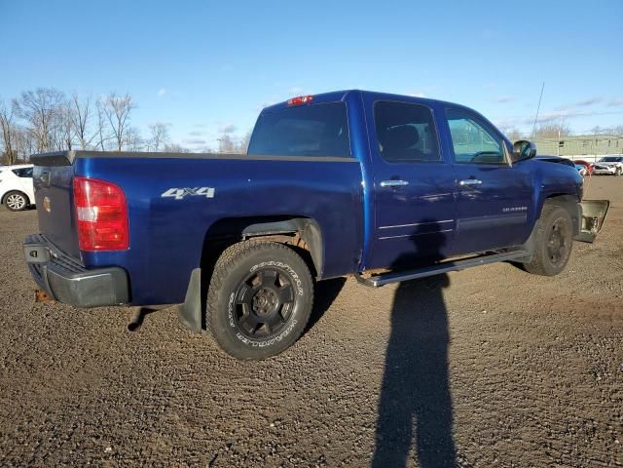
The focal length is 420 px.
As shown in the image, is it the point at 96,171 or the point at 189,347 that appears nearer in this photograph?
the point at 96,171

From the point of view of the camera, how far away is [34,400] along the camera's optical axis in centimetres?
271

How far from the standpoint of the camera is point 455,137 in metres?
4.34

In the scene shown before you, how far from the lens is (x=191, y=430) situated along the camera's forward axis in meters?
2.43

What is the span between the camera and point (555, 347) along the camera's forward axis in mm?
3449

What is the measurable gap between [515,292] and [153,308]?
397 centimetres

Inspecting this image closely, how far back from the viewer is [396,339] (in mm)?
3605

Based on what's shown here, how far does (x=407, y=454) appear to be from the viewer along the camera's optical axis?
2.22 m

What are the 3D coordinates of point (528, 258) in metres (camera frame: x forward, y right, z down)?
(5.21, 2.70, 0.31)

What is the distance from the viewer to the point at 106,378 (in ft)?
9.87

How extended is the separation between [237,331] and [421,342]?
1.55 meters

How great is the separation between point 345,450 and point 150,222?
1.74 meters

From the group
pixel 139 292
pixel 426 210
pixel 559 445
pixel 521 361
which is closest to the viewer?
pixel 559 445

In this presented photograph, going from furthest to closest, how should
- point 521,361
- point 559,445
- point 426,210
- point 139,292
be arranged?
point 426,210
point 521,361
point 139,292
point 559,445

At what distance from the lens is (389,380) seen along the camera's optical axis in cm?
295

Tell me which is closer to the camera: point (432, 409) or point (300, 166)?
point (432, 409)

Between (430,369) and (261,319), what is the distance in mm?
1329

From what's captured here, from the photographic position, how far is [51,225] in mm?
3328

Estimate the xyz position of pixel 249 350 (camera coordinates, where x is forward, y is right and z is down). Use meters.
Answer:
(3.20, -0.47, 0.89)

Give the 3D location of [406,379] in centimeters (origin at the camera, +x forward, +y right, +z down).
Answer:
(295, 67, 103)

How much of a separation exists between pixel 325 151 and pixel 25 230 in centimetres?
888

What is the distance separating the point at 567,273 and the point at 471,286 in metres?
1.60

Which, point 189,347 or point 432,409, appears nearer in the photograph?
point 432,409
